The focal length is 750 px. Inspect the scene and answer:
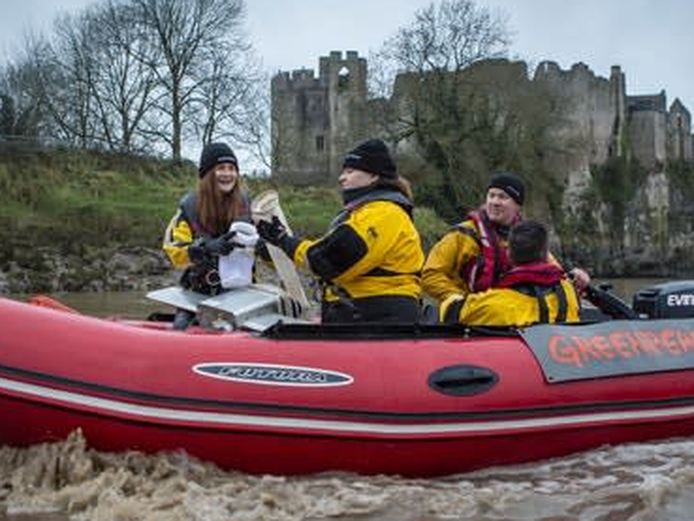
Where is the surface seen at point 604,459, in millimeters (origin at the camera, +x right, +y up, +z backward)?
(1395, -1079, -4061)

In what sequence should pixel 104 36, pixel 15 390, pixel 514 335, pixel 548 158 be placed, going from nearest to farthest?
pixel 15 390
pixel 514 335
pixel 104 36
pixel 548 158

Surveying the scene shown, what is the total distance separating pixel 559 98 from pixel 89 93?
23.4 meters

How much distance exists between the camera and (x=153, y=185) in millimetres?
24089

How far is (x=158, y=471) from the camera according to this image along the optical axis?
3.37 meters

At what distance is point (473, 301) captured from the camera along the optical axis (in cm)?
459

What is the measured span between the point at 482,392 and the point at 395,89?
2769 cm

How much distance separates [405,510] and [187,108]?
93.3 ft

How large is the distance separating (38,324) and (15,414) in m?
0.43

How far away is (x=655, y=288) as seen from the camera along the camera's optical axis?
5426 millimetres

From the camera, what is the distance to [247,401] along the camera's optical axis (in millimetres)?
3502

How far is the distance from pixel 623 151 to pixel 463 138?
16.2 m

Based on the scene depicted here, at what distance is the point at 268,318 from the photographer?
4.54 metres

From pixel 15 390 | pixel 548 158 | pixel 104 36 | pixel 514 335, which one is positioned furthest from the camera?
pixel 548 158

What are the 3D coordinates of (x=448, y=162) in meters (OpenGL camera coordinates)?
(4.08, 3.93, -29.98)

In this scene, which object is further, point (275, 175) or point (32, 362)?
point (275, 175)

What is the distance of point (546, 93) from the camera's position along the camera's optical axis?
32.3 metres

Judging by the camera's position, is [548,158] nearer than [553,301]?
No

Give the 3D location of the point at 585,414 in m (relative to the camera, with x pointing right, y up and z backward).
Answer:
(1.31, -0.85, -4.13)

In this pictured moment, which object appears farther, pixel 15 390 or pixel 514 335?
pixel 514 335

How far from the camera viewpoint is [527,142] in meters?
30.9

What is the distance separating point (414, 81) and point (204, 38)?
8843mm

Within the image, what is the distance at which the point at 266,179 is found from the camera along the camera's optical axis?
2931 cm
